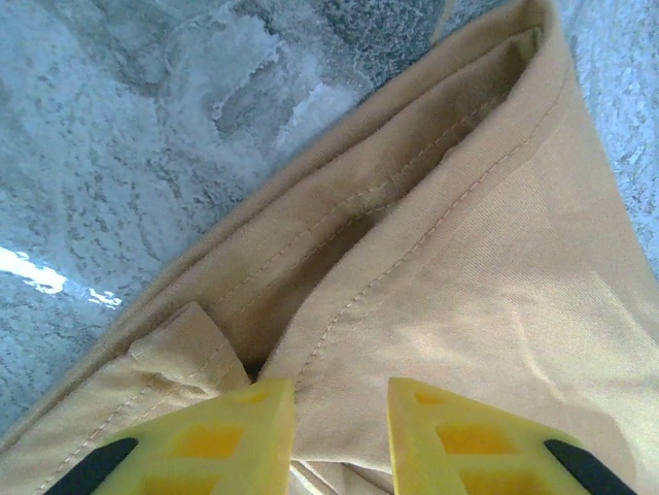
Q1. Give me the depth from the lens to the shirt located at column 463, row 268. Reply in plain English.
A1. Its depth is about 0.099 m.

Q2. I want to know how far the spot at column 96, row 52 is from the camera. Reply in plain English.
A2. About 0.071 m from the camera.

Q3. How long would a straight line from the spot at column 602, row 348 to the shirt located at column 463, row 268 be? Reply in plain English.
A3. Around 0.066 m, point to point.

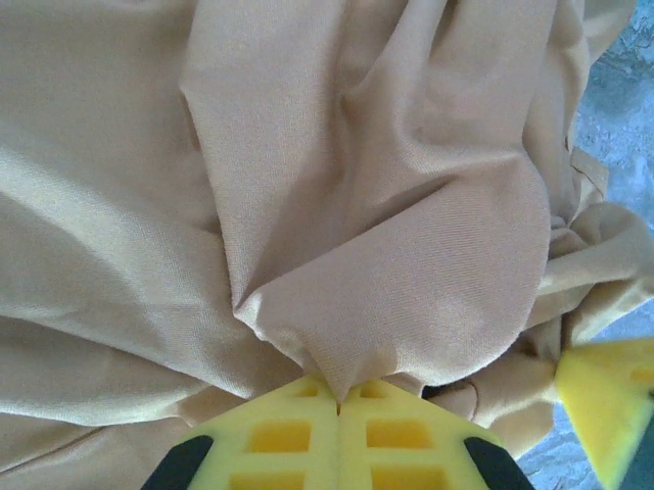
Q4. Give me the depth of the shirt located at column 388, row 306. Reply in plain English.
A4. Its depth is about 0.086 m.

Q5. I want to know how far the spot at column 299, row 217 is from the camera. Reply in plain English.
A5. About 0.110 m from the camera.

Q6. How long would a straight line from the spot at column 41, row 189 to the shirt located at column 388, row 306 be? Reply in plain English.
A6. Around 0.090 m, point to point.

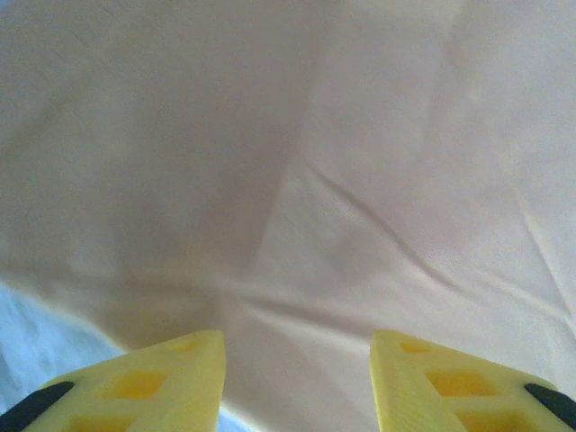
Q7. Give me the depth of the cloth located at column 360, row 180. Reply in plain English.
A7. Its depth is about 0.102 m.

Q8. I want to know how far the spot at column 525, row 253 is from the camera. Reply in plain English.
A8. About 0.129 m from the camera.

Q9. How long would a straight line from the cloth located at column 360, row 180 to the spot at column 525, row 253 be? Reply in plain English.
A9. Around 0.075 m, point to point.

